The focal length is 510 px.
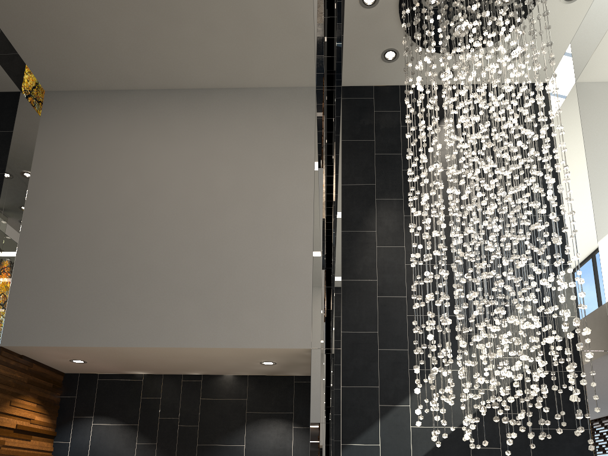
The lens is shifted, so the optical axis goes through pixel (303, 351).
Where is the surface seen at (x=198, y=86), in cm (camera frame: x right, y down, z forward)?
(-123, -307, 596)

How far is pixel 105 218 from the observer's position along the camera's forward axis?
220 inches

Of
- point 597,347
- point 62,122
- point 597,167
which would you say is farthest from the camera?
point 62,122

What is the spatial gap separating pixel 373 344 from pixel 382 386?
0.43 meters

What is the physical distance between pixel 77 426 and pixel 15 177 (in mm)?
2976

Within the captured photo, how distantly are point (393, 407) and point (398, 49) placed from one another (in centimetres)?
375

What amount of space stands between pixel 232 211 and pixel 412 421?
292 cm

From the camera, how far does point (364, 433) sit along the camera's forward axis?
4876mm

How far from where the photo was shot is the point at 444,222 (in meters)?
5.40

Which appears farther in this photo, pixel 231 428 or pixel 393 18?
pixel 231 428

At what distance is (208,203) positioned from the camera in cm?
559

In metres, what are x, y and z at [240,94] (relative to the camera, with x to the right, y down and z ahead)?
(-0.74, -2.98, 5.94)

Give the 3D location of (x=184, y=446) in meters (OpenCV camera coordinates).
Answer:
(-1.45, 1.16, 6.21)

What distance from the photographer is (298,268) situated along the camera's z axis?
5.34 m

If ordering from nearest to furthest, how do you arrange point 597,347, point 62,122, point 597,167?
1. point 597,347
2. point 597,167
3. point 62,122

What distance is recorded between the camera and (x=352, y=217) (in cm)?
547

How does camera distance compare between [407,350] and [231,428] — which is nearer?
[407,350]

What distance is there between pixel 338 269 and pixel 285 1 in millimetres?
2584

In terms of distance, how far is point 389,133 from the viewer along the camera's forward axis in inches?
225

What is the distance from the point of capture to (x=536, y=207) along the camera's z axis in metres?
3.95

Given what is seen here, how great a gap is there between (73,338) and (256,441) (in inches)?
92.9

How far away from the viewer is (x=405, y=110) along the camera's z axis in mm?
5777

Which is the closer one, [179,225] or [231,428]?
[179,225]
